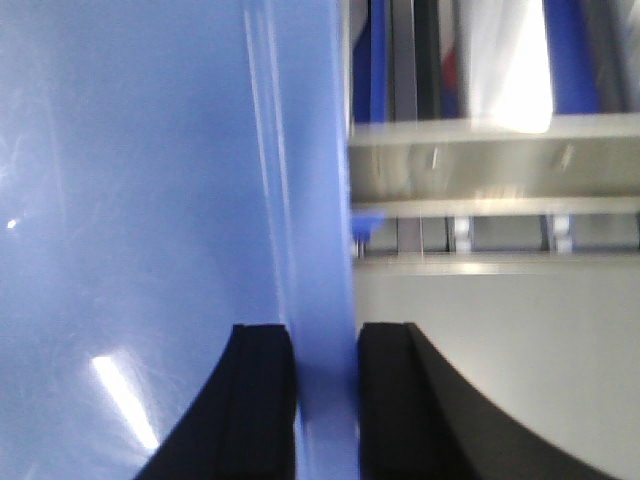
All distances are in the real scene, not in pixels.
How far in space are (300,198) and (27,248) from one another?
12.6 cm

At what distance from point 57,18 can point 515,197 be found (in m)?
0.206

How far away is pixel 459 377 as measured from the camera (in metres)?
0.086

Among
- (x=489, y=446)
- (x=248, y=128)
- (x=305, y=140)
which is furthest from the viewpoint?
(x=248, y=128)

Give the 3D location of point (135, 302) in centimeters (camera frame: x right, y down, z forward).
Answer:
(-6.6, 2.8, 17.9)

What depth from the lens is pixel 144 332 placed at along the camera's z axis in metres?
0.180

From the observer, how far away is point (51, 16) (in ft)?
0.550

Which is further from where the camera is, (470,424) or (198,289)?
(198,289)

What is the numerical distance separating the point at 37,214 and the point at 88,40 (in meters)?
0.063

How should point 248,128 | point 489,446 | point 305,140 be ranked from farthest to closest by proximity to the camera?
point 248,128
point 305,140
point 489,446

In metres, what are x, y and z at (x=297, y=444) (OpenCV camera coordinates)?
(-0.005, 0.047, 0.106)

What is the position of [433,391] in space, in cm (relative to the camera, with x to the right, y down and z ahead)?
(1.9, 2.8, 8.1)

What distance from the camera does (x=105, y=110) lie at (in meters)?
0.168

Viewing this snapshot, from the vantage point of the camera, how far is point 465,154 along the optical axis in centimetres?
21.9

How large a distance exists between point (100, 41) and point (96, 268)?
78 millimetres

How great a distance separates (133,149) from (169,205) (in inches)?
0.87

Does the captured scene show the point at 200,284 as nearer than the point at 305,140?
No

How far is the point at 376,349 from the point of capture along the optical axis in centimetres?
9.7

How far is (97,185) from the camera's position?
172 mm

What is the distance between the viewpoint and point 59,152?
17.2 cm

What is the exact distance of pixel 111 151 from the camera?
170mm

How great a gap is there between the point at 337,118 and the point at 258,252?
7.4cm
